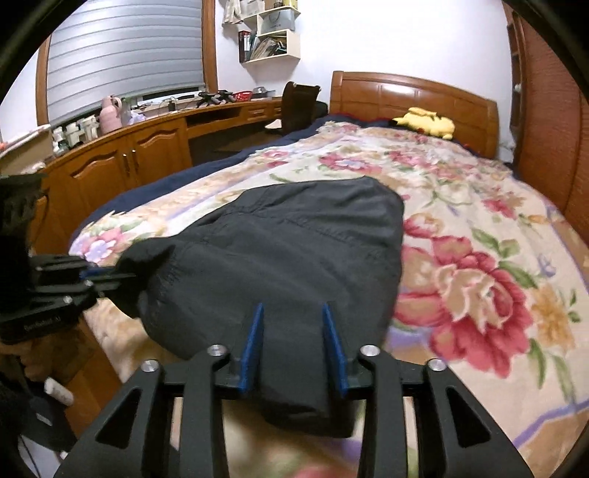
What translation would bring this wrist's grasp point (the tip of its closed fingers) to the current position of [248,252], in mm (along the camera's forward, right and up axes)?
(84, -43, 37)

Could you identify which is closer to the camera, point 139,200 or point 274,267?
point 274,267

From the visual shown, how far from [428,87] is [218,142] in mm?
1537

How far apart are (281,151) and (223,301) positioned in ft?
2.60

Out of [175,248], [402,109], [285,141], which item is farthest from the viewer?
[402,109]

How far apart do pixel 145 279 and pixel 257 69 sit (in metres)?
2.27

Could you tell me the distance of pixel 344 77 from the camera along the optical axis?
139.8cm

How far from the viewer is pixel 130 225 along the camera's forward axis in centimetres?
39.2

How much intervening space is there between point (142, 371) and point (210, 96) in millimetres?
1721

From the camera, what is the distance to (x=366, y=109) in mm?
1414

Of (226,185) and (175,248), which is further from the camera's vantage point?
(226,185)

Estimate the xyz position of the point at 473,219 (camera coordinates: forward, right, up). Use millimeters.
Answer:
(389, 384, 71)

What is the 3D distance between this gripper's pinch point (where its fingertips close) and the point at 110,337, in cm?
20.5

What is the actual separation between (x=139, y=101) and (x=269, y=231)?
1.57 metres

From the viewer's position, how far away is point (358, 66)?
4.364 ft

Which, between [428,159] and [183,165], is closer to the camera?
[428,159]

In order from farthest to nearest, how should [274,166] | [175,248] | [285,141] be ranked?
[285,141] → [274,166] → [175,248]

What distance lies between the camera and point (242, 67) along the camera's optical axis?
1.55 meters

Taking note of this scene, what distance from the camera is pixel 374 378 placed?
0.219 ft

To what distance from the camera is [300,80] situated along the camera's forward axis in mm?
1600

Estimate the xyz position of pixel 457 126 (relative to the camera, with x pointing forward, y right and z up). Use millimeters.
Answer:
(1166, 1149, 886)

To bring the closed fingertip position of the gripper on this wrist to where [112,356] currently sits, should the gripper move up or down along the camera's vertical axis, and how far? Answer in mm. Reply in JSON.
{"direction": "down", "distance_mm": 66}

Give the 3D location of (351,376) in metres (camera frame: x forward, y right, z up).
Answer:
(0.072, 0.020, -0.043)

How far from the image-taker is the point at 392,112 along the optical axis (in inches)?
52.69

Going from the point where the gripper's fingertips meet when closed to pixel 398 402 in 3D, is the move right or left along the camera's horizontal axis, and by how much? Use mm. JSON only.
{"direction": "right", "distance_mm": 29}

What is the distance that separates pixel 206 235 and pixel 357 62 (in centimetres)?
190.0

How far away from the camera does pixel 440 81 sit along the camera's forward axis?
1.10m
